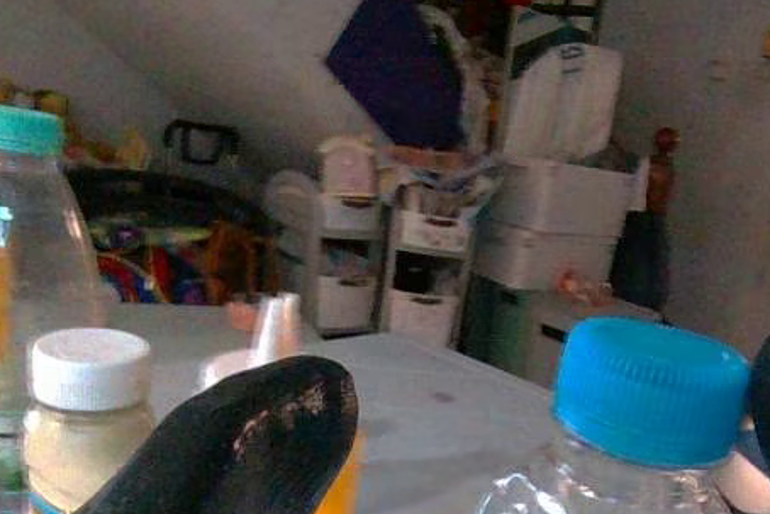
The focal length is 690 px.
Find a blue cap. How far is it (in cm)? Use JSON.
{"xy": [650, 394], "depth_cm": 9.7}
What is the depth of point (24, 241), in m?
0.28
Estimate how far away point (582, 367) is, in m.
0.10
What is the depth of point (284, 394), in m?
0.08
